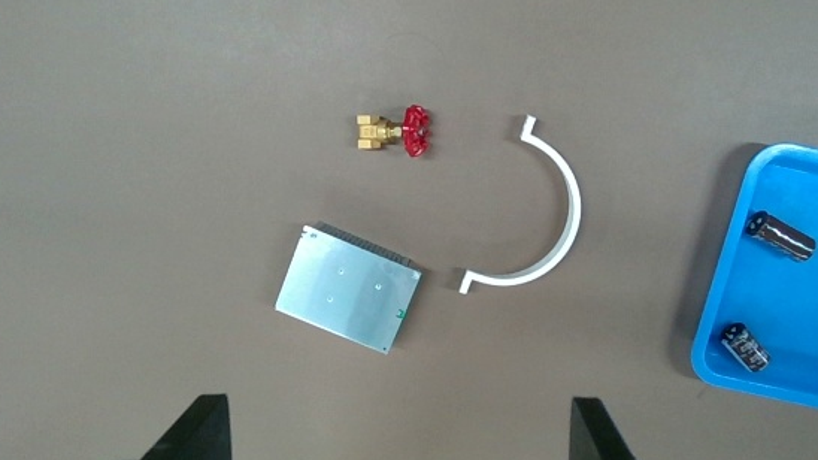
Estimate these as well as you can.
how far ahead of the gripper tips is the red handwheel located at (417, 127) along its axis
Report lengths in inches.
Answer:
approx. 16.5 in
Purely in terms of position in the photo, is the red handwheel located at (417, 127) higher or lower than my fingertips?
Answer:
higher
